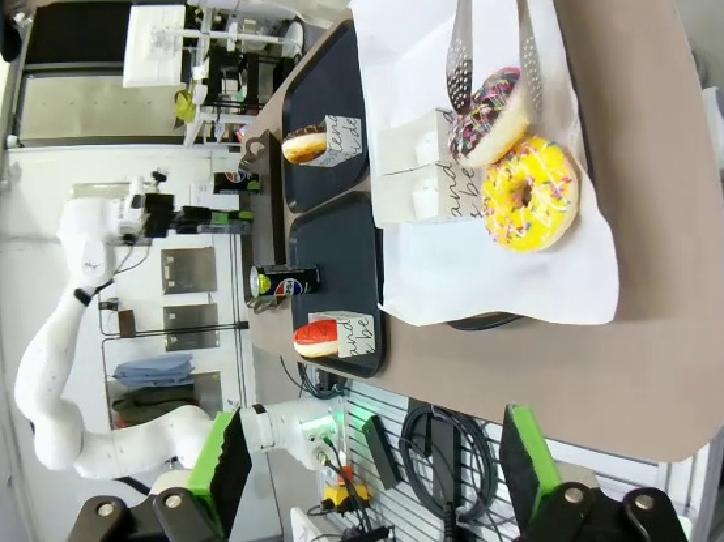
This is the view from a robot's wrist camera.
> Point (88, 135) is how far from the camera (centimeters)? Reply in plain English.
Looks like 378.0 centimeters.
> Point (421, 54) is how far from the camera (centimeters)? Reply in plain English.
Looks like 42.8 centimeters.
> Point (327, 512) is how far from the camera (centimeters)? Reply in plain English.
Looks like 92.7 centimeters.
> Point (443, 276) is how far from the camera (centimeters)? Reply in plain English.
Looks like 43.8 centimeters.
